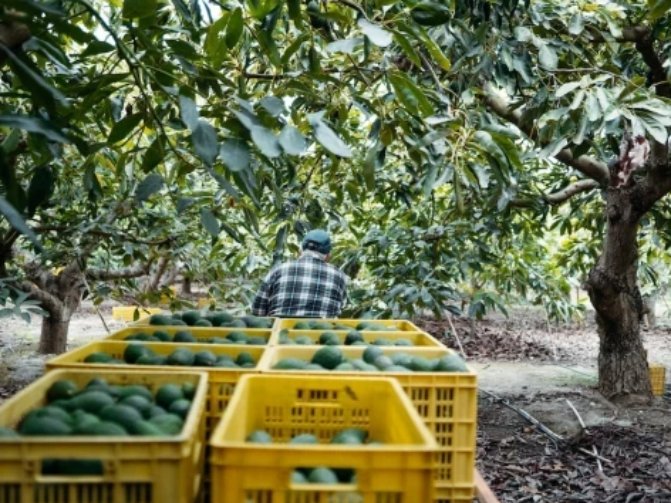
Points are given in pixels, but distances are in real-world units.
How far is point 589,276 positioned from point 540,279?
2.24ft

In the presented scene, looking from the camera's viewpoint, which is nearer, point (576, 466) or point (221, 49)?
point (221, 49)

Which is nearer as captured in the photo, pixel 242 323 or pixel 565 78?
pixel 242 323

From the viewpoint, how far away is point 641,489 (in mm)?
3811

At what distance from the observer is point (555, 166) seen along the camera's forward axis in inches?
251

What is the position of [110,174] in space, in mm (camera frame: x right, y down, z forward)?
(-1676, -575, 4708)

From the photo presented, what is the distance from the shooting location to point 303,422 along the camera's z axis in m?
1.52

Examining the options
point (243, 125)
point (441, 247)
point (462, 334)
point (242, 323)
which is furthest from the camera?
point (462, 334)

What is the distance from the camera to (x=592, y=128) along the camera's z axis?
2827 millimetres

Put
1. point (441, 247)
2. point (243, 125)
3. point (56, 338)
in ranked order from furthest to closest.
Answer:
point (56, 338)
point (441, 247)
point (243, 125)

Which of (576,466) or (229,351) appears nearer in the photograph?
(229,351)

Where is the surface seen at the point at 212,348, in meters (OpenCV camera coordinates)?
(-0.37, 0.29, 1.89)

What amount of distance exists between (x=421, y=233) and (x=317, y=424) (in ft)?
10.0

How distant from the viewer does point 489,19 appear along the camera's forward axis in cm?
283

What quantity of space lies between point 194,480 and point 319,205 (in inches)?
118

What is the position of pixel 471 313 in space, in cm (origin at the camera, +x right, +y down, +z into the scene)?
(98, 45, 461)

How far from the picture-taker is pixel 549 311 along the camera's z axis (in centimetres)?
710

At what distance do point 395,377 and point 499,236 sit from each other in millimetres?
3550

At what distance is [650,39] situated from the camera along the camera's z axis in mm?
4416

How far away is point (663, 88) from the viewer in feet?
16.0

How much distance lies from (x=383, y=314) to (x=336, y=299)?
447 mm

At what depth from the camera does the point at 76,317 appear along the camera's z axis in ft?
47.8

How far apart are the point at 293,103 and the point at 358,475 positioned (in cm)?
245
